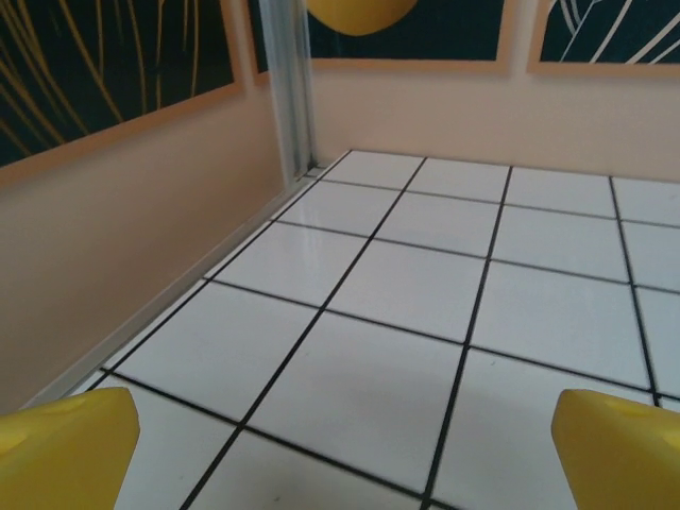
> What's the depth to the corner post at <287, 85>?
51.3 cm.
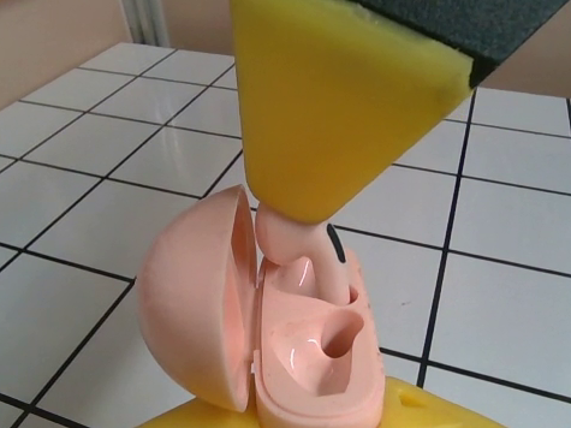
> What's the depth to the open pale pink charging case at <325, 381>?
7.5 cm.
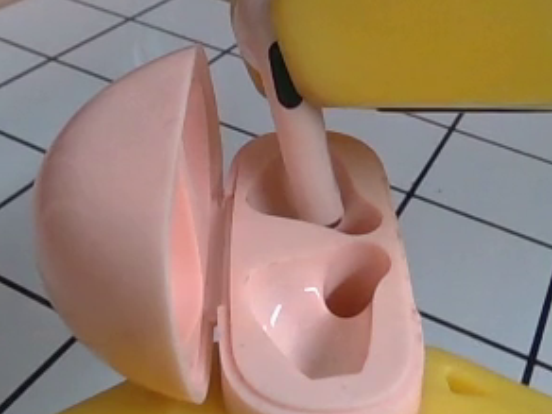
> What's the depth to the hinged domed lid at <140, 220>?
6.5 cm.
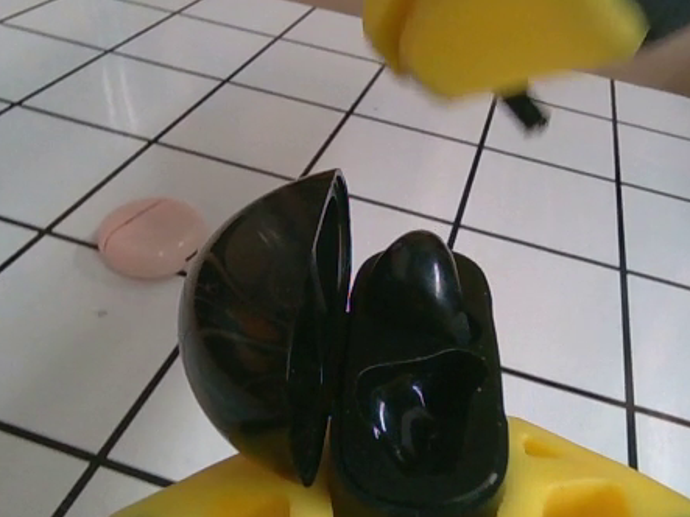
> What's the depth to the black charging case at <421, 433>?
7.1 cm.
